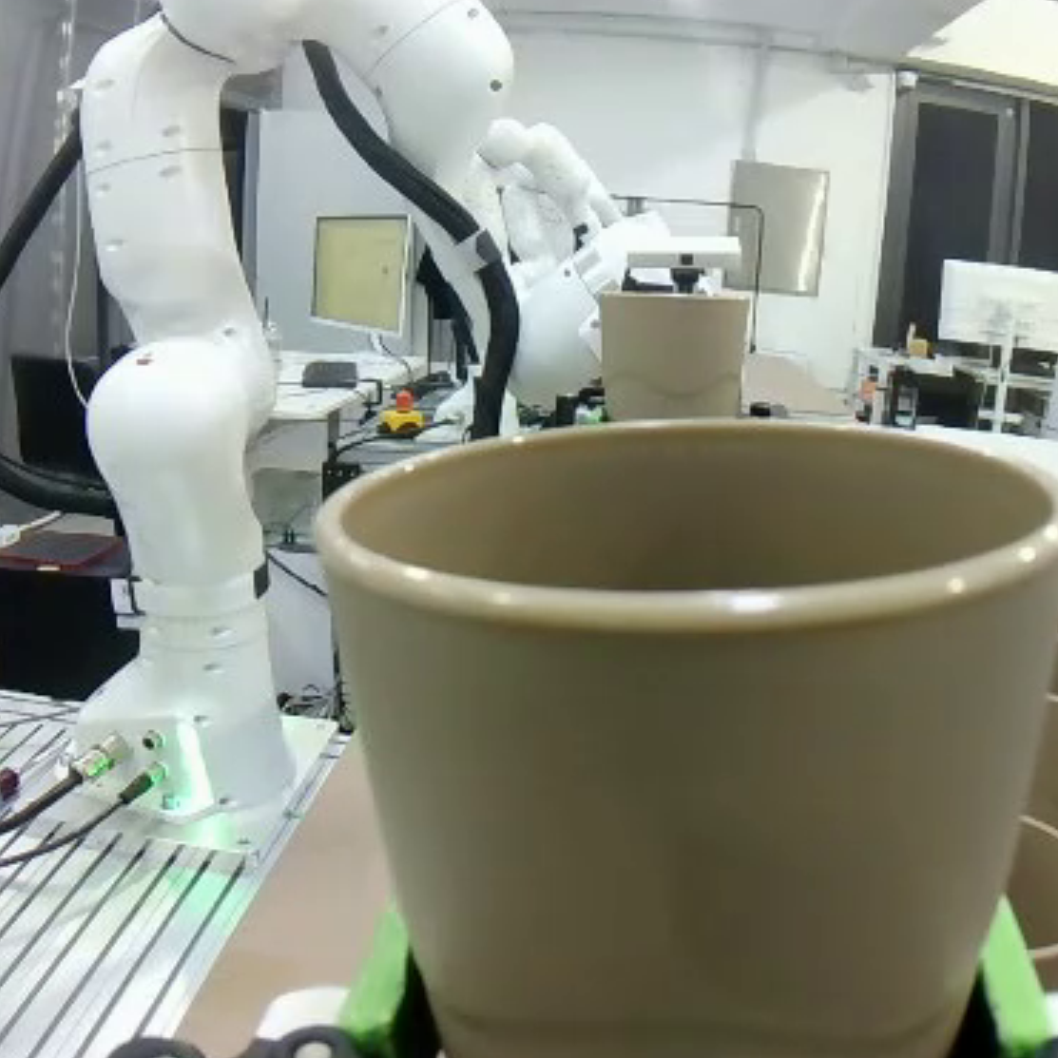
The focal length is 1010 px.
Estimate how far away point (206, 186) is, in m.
0.682
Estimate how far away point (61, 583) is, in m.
2.055
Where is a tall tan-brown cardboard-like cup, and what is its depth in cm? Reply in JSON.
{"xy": [697, 711], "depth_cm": 8.2}
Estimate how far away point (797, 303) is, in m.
5.842
